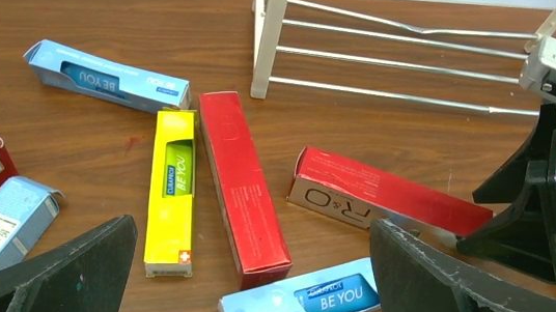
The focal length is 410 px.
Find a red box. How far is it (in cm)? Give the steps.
Position in the image: (239, 182)
Endpoints: (218, 193), (265, 181)
Apparent size = √((265 - 218)² + (193 - 181)²) = 49 px
True size ≈ 4.2 cm
Distance from the camera = focal length · true size / apparent size = 410 · 4.2 / 49 = 35.1 cm
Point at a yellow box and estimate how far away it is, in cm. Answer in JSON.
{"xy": [170, 188], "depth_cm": 35.4}
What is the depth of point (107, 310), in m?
0.123
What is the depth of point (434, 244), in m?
0.380
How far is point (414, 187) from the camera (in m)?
0.379
